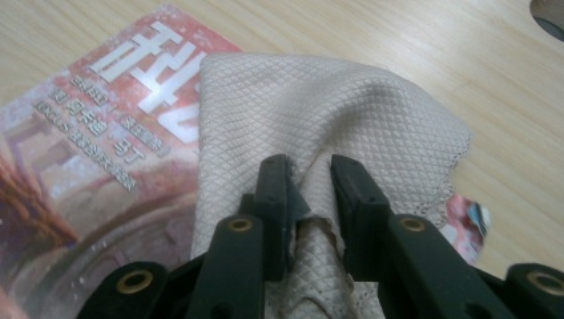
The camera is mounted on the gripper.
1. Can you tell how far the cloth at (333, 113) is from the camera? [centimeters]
Estimated at 9.0 centimeters.
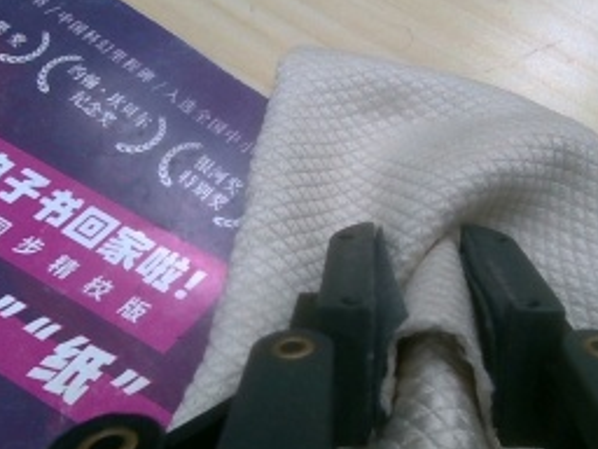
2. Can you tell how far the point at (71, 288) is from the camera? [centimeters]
Estimated at 11.8 centimeters.
